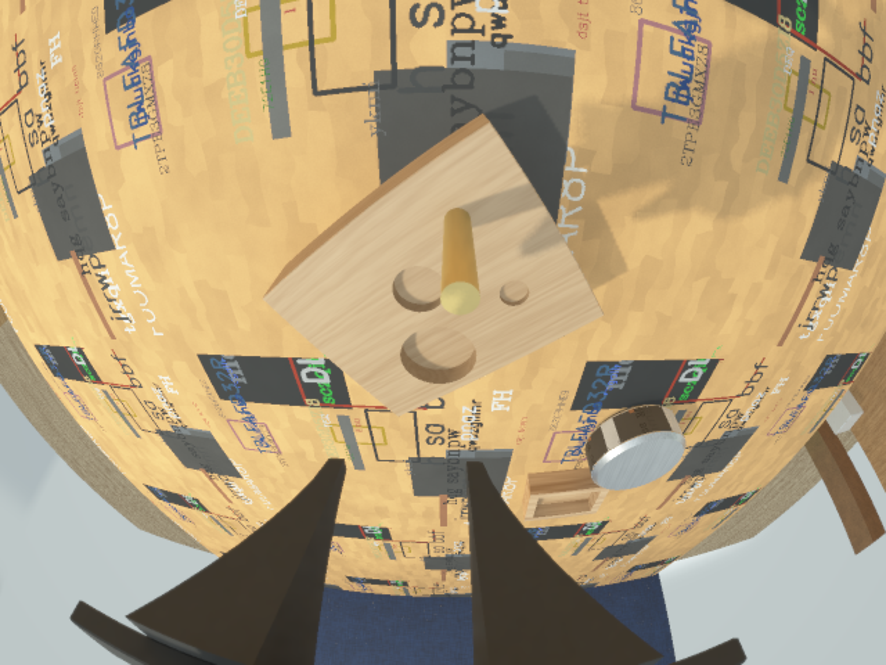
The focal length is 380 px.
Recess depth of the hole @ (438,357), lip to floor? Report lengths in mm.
approx. 11 mm
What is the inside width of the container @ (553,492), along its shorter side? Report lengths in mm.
approx. 46 mm
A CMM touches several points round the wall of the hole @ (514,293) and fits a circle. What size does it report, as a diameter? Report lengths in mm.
approx. 14 mm
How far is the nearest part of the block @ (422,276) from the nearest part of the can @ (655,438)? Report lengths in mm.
approx. 126 mm
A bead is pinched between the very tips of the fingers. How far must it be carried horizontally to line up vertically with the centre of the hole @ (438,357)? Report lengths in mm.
approx. 38 mm
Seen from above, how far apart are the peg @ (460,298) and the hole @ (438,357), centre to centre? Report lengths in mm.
approx. 74 mm
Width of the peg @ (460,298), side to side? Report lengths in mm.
approx. 11 mm
